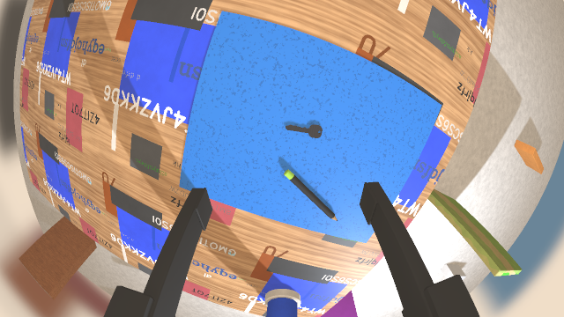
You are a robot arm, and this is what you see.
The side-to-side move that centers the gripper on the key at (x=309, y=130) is 3.8 cm to the right.
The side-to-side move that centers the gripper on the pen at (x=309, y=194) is 4.2 cm to the right.
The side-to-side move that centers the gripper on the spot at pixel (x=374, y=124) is 13.6 cm to the right.
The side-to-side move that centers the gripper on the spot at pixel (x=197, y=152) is 13.3 cm to the left.
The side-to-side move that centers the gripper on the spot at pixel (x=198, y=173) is 13.7 cm to the left.
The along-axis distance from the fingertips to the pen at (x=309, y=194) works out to 15.2 cm.
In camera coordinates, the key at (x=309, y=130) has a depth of 28.5 cm.
